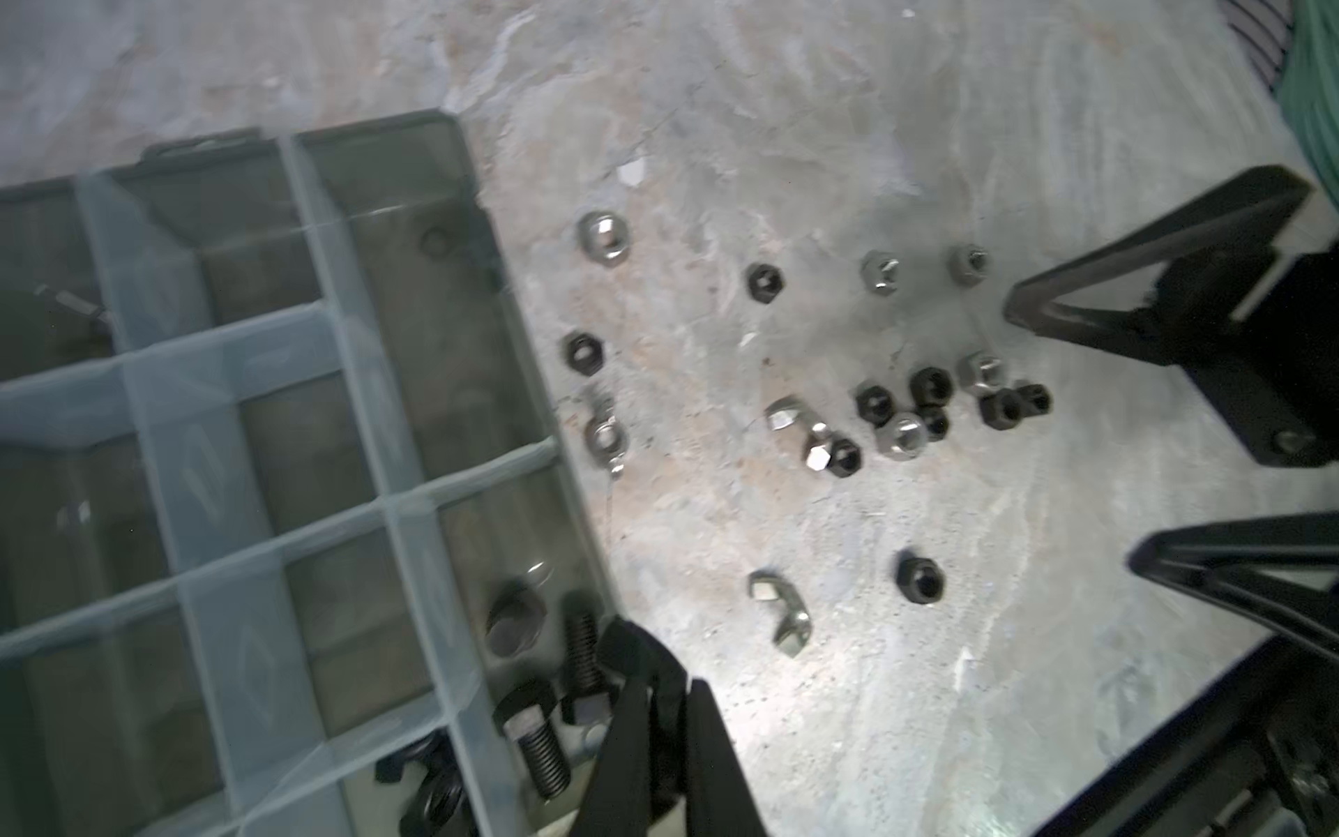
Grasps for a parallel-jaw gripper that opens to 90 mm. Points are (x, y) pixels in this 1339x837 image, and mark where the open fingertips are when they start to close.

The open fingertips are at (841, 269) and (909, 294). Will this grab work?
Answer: Yes

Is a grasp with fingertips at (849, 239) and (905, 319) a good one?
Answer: Yes

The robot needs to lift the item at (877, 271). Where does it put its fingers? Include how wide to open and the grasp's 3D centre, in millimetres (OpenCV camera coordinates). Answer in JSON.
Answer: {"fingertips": [[870, 227], [886, 327]], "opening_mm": 62, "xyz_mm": [133, -87, 288]}

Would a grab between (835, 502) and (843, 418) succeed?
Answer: Yes

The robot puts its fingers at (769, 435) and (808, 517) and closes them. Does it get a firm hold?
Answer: No

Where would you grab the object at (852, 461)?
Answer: [[799, 387], [856, 519]]

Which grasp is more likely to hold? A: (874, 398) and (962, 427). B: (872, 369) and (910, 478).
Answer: B

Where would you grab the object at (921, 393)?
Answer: [[880, 368], [930, 461]]

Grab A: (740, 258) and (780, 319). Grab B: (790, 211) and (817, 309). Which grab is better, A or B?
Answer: A

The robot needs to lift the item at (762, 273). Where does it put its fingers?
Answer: [[738, 261], [791, 310]]

